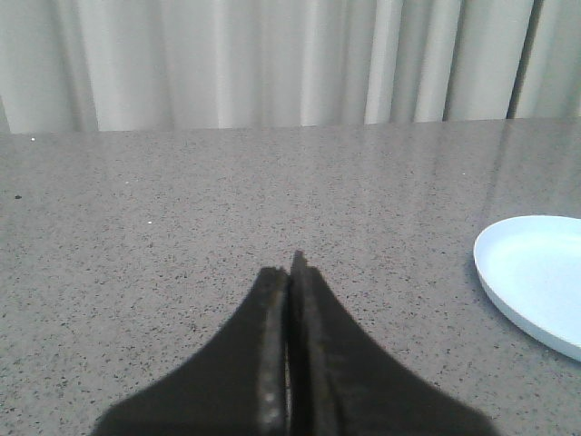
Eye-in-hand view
How far is pixel [400, 400] from where the picture was taken in metres? Reply in plain English. From the viewpoint of this photo, pixel [400, 400] is 0.064 m away.
From the camera, how far is pixel [81, 37] in metres? Reply in plain English. Along the camera's viewing axis, pixel [81, 37] is 0.627 m out.
How distant is pixel [412, 255] from pixel [81, 37] in metres? Reply in plain English. The straight-line distance between pixel [81, 37] and pixel [412, 255] is 0.537 m.
Is pixel [77, 409] less than 0.5 m from the camera? yep
Of pixel [412, 255] and pixel [99, 82], which is a longer way from the camera? Reply in plain English. Of pixel [412, 255] and pixel [99, 82], the one with the larger depth is pixel [99, 82].
is the camera less than 1 m away from pixel [371, 226] yep
What is the true 3D distance from pixel [400, 400] to pixel [426, 105] in metres? Reply in plain English. The direct distance between pixel [400, 400] and pixel [426, 105] works out to 0.731 m.
Now find how far pixel [77, 409] is from pixel [371, 226]. Measure in metres. Reply in plain English. The vector from pixel [371, 226] to pixel [77, 409] has a length of 0.294 m.
